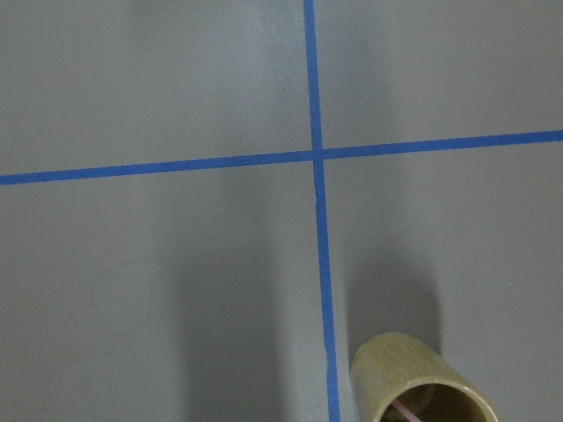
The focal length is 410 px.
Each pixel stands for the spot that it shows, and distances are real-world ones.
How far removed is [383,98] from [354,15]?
9.0 centimetres

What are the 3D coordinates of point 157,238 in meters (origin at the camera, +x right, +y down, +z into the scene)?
(-0.122, 0.028, 0.399)

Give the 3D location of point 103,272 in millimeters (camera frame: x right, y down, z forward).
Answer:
(-176, 62, 400)

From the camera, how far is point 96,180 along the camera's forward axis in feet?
1.344

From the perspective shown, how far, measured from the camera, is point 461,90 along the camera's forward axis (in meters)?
0.387

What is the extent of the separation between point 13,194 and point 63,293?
116 millimetres

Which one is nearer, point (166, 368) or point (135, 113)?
point (166, 368)

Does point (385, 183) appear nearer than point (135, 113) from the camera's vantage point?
Yes

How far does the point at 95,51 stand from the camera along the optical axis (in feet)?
1.390

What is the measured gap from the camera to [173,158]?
1.328 ft

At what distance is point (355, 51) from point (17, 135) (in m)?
0.357

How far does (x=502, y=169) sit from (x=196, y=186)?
0.290 meters

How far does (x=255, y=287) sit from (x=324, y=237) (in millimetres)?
81

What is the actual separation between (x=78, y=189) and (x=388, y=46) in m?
0.339

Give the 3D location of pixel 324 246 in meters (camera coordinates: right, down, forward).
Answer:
(0.039, 0.035, 0.384)

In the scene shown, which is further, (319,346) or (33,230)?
(33,230)

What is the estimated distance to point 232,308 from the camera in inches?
15.19

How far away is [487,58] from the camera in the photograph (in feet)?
1.271

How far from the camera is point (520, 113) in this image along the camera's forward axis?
14.96 inches

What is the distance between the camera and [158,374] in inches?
15.19

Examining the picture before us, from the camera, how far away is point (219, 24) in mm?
415
